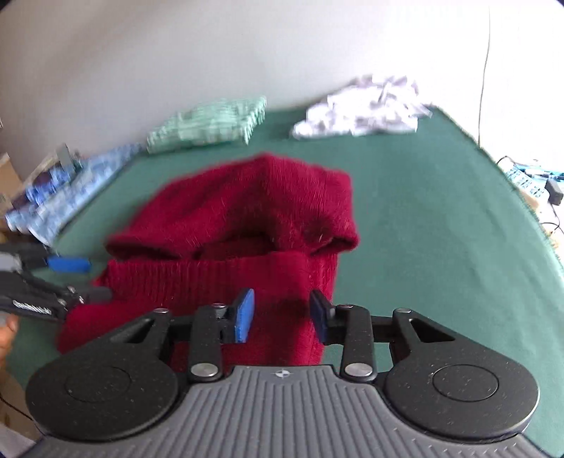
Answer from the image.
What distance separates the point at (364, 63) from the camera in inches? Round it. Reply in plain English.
The camera is separated from the point at (364, 63) by 21 inches.
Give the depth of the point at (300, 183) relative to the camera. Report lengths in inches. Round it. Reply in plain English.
Along the camera's viewing axis, the point at (300, 183) is 9 inches out.
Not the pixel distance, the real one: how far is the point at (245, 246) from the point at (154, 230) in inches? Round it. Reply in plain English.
The direct distance between the point at (245, 246) and the point at (154, 230) works out to 4 inches.
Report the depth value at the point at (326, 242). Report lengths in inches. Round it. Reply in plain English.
Along the camera's viewing axis, the point at (326, 242) is 7 inches out.
